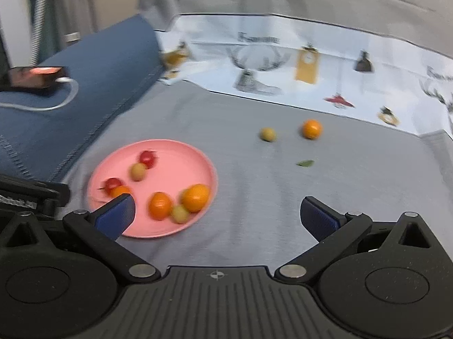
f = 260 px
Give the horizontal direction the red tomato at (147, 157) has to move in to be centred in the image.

right

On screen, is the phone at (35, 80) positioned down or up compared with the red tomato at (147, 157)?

up

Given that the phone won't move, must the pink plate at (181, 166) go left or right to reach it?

left

